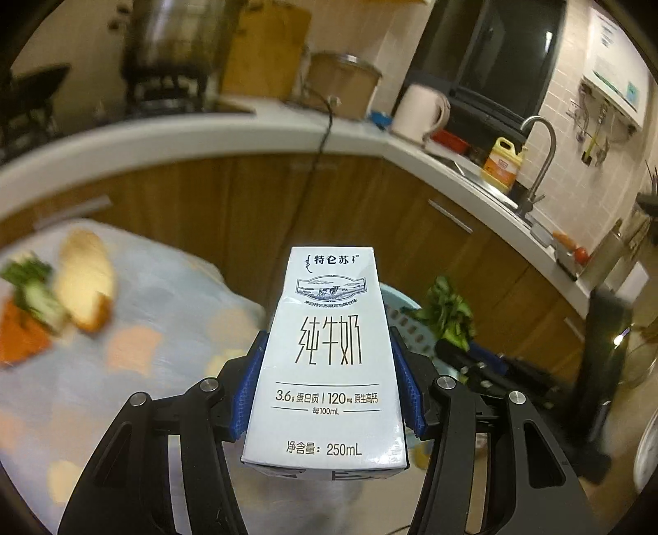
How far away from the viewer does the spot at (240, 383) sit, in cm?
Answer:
roughly 7.9 centimeters
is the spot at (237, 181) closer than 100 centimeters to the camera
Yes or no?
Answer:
yes
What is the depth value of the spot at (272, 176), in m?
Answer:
roughly 0.482 meters
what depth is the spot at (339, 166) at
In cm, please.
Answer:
roughly 60.2 centimeters
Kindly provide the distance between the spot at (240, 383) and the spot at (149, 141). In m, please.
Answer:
roughly 0.355 meters
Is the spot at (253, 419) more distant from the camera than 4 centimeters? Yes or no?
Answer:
yes
